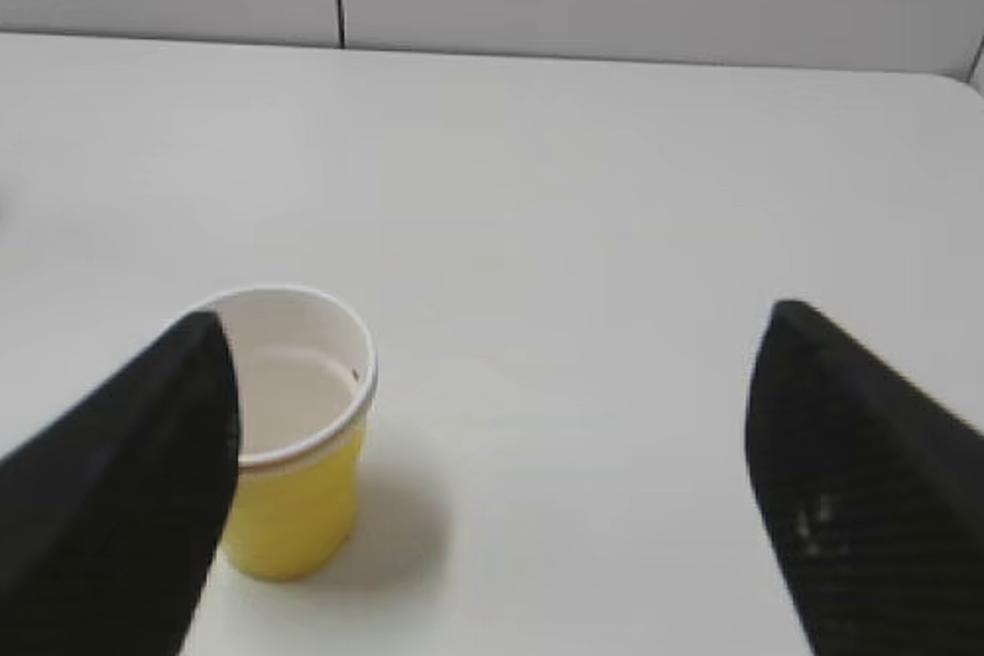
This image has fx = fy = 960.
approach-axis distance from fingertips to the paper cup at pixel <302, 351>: 17.7 centimetres
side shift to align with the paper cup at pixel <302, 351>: left 6.4 centimetres
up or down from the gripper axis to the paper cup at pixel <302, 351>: down
